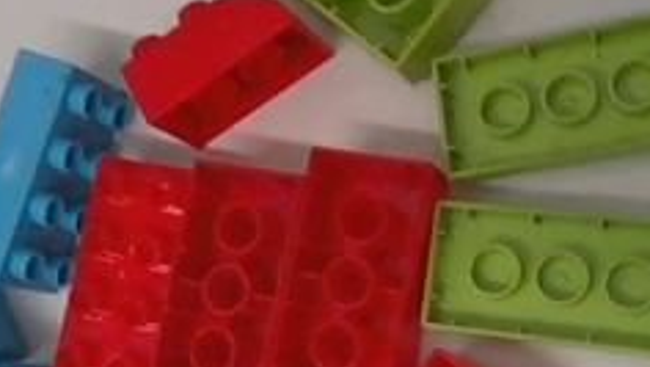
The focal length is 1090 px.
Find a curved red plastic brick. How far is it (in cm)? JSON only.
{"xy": [238, 48], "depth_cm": 27.5}
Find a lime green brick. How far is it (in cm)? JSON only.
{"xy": [623, 86], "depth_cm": 26.2}
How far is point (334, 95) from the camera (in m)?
0.298
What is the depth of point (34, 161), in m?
0.293
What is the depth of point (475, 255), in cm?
26.3
